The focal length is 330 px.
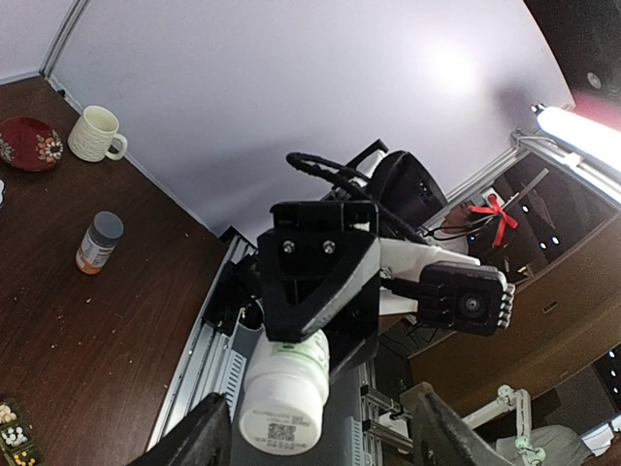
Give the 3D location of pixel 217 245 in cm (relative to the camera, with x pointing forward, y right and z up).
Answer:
(77.9, -25.0, -0.6)

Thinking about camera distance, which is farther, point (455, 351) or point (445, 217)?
point (455, 351)

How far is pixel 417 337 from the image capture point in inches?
145.43

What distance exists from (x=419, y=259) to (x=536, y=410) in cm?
341.9

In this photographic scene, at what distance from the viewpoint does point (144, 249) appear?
584mm

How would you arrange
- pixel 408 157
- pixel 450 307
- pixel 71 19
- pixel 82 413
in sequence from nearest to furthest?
pixel 450 307 < pixel 408 157 < pixel 82 413 < pixel 71 19

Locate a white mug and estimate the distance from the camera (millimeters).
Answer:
(95, 133), 532 millimeters

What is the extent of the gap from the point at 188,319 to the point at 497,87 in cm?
83.7

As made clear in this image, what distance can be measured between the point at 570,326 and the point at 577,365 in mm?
482

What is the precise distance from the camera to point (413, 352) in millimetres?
3233

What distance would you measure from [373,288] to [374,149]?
39.2 cm

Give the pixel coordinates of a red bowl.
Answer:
[27,143]

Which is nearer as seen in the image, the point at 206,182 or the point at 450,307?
the point at 450,307

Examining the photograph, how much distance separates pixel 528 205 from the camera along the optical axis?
13.624 feet

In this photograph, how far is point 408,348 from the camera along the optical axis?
334.3 centimetres

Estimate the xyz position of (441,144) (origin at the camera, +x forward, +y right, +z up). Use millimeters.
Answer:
(713, 289, 232)

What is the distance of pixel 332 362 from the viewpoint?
0.144 meters

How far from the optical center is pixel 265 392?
8.8 cm

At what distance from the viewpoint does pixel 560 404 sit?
7.471 ft
